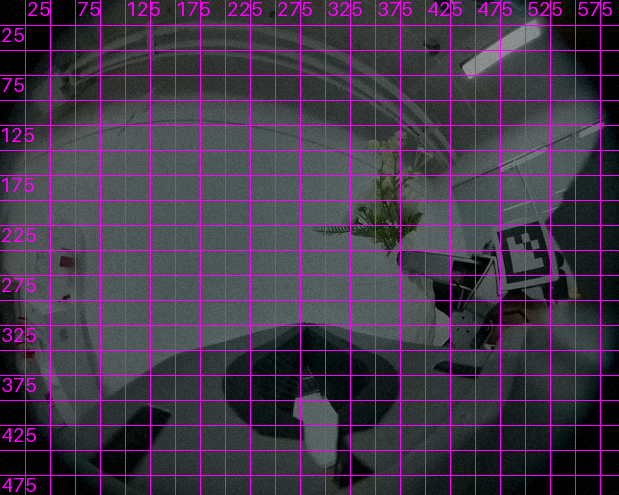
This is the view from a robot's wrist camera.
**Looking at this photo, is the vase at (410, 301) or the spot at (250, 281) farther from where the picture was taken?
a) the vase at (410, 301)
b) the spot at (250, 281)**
b)

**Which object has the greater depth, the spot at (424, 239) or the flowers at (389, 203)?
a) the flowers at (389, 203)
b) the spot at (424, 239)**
b)

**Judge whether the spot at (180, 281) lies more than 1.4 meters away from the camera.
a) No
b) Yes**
a)

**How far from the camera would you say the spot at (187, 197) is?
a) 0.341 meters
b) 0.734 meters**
b)

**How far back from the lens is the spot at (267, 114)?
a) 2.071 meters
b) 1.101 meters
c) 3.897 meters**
b)

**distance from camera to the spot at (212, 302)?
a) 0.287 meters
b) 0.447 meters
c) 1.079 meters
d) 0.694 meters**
d)

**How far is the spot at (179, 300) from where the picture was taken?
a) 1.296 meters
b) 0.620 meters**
b)

